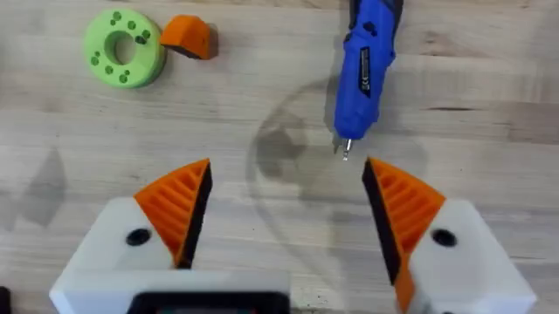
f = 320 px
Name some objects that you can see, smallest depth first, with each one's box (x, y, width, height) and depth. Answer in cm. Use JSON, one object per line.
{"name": "orange plastic part", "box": [160, 15, 52, 44], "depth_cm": 30.8}
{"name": "blue electric screwdriver", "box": [335, 0, 69, 160], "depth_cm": 32.4}
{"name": "green plastic ring", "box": [84, 9, 81, 79], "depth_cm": 36.1}

